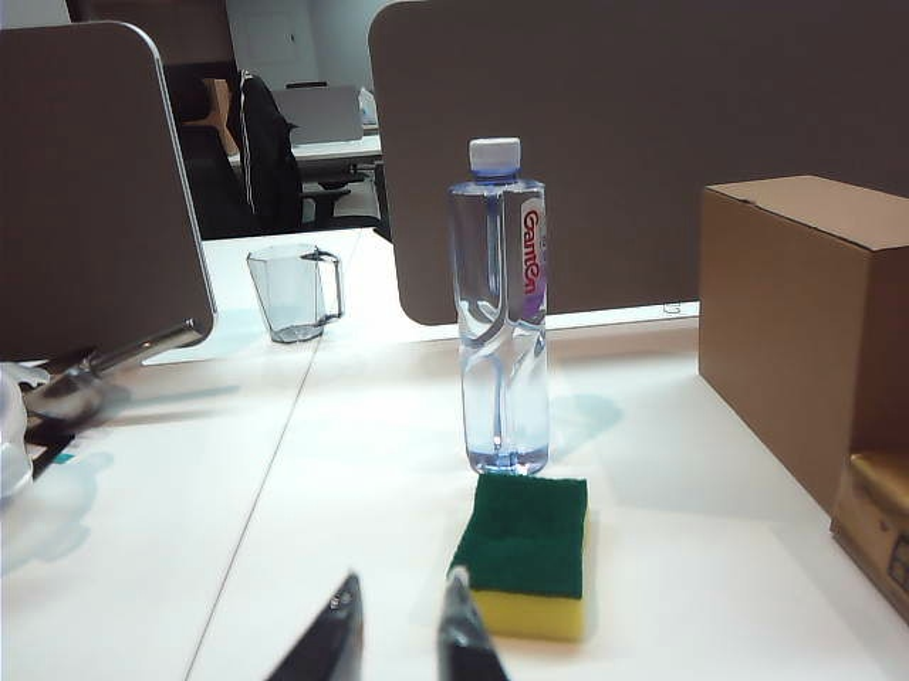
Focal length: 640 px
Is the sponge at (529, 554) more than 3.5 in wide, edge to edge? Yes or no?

No.

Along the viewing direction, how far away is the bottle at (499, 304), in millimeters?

416 mm or so.

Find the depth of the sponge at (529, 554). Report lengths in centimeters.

Estimated at 34.8 cm.

